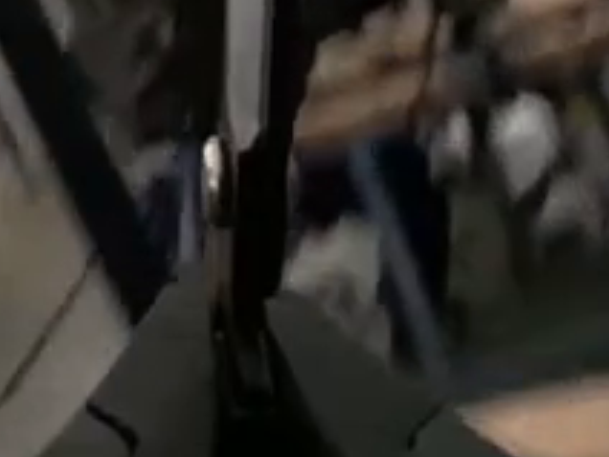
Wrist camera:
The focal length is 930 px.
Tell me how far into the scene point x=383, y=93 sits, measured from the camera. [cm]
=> 183.6 centimetres.
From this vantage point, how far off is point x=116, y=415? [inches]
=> 2.8 inches.
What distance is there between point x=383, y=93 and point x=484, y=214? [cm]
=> 90.1 centimetres.
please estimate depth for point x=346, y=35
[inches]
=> 87.1 inches.
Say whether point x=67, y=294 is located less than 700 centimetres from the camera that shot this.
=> Yes.
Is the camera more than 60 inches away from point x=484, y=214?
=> Yes.
